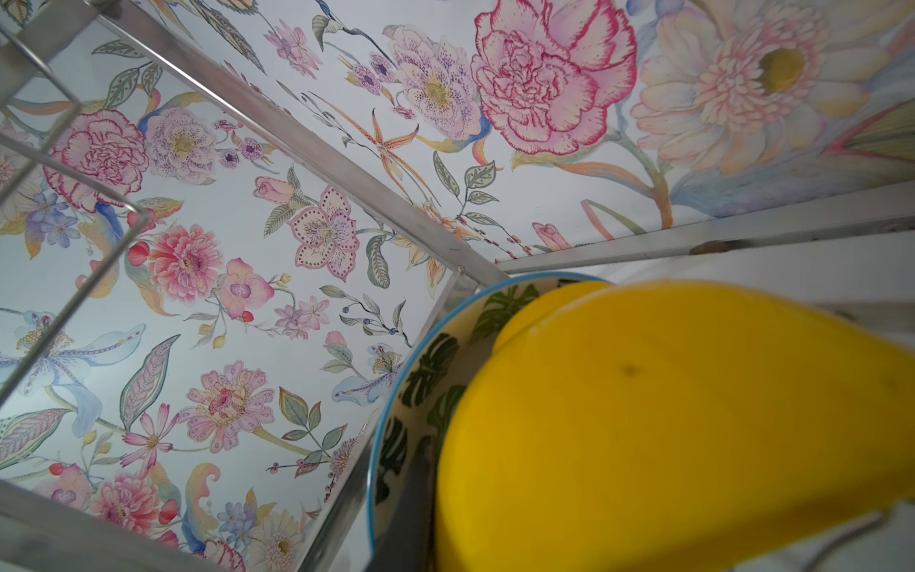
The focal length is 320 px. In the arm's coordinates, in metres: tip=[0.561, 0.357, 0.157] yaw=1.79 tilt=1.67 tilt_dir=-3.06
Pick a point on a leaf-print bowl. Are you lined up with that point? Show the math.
Leaf-print bowl: pixel (449, 356)
Spot straight below the gripper: (441, 454)
Gap right in the picture: about 0.018 m
Gap up in the picture: about 0.017 m
Picture right, in the arm's axes = (cos(yaw), sin(yaw)) = (cos(1.79), sin(1.79)) = (-0.217, 0.976)
Picture up, in the arm's axes = (-sin(yaw), cos(yaw)) = (-0.976, -0.217)
Move = gap right * picture right + gap up * picture up = 0.018 * (-0.217, 0.976) + 0.017 * (-0.976, -0.217) = (-0.020, 0.014) m
New position = tip + move = (0.561, 0.357) + (-0.020, 0.014) = (0.541, 0.371) m
Distance to move = sqrt((-0.020)^2 + 0.014^2) = 0.024 m
Lined up (within 0.02 m)? 0.024 >= 0.02, so no
